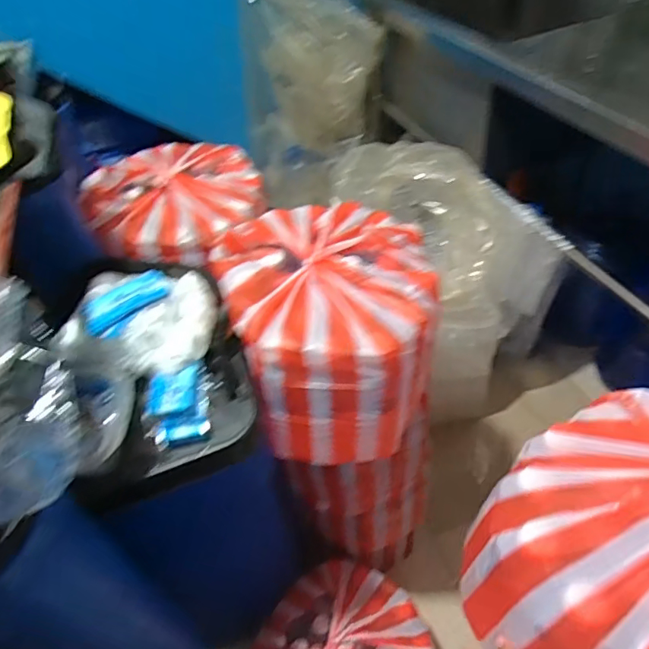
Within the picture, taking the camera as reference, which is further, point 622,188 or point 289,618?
point 622,188

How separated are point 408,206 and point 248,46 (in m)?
0.695

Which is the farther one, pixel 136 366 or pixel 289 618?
pixel 289 618

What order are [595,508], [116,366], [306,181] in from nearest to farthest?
[595,508], [116,366], [306,181]

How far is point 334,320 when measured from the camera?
60.9 cm

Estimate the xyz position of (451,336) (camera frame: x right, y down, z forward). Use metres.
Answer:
(0.310, 0.029, 1.210)

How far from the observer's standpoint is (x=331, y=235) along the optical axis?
717 millimetres

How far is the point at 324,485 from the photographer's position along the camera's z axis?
0.854 metres

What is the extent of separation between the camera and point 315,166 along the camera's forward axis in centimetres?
177.8

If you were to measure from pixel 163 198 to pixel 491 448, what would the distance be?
1.316m

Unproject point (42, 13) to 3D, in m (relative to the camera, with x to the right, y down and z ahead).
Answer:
(-0.774, -0.855, 1.366)

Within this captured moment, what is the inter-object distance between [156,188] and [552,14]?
1304 mm

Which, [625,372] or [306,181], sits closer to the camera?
[625,372]

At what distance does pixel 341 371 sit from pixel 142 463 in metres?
0.245

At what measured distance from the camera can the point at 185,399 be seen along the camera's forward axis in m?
0.549

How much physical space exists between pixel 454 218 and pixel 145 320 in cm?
90.0

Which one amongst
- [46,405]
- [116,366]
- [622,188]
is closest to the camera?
[46,405]

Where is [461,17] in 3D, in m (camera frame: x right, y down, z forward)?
(0.421, -0.944, 1.527)

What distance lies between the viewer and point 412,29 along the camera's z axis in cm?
132.7

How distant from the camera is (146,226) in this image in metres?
0.778

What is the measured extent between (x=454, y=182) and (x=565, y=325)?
604mm

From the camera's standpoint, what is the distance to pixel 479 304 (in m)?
1.171

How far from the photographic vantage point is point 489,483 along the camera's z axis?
1.698 meters
